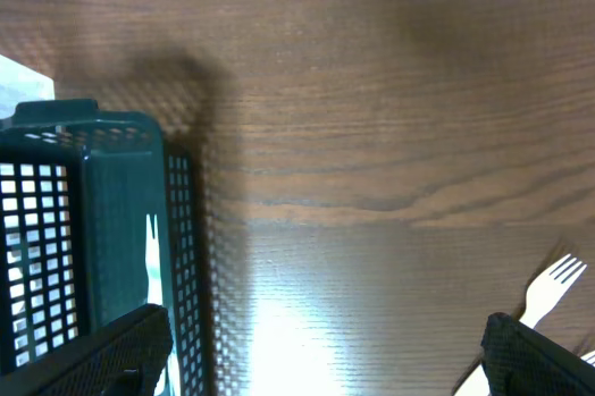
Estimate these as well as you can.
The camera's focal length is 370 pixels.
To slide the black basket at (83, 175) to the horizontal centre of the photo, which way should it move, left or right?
right
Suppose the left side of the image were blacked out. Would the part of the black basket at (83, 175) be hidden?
yes
